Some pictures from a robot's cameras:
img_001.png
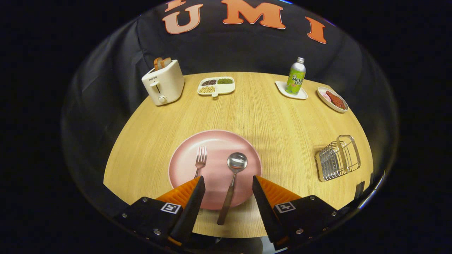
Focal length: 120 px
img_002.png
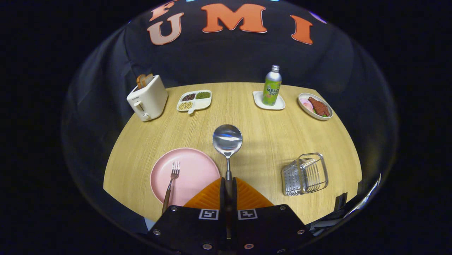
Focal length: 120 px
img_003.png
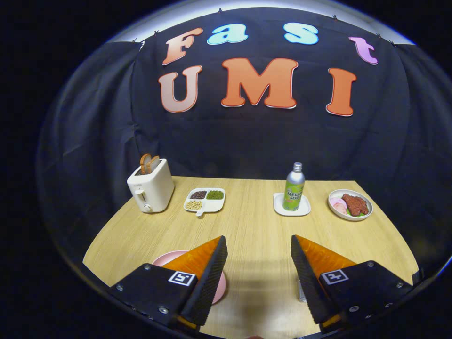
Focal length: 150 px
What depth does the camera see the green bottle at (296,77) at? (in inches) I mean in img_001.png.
~13.2 inches

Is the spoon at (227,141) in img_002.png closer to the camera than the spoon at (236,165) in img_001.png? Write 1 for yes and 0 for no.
1

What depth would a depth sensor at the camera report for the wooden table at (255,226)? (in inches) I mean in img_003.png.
~17.7 inches

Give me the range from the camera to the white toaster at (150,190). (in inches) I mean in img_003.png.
~19.7 inches

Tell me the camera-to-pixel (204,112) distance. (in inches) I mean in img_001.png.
~14.9 inches

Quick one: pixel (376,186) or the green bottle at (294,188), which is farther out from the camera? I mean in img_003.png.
pixel (376,186)

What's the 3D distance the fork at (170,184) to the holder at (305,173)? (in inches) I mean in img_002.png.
~14.5 inches

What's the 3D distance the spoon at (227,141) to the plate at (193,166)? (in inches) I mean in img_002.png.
~7.9 inches

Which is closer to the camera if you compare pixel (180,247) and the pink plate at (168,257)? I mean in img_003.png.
the pink plate at (168,257)

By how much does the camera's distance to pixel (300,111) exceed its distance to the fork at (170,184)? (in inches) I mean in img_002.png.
~6.6 inches

